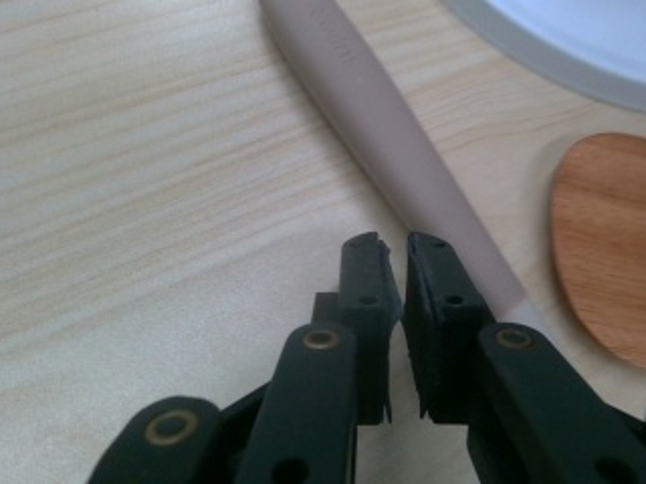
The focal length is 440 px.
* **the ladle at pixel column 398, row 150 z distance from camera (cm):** 12
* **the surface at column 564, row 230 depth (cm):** 12
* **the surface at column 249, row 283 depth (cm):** 12
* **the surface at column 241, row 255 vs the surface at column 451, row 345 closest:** surface at column 451, row 345
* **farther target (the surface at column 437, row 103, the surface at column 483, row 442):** surface at column 437, row 103
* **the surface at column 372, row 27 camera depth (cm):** 15
